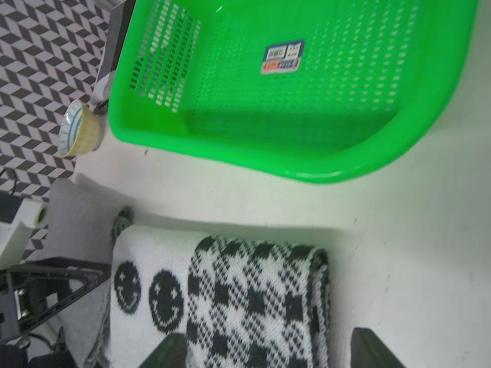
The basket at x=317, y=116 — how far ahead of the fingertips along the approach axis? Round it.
20 cm

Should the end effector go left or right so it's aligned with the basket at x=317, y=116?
Right

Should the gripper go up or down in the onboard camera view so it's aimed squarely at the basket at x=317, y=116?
Up

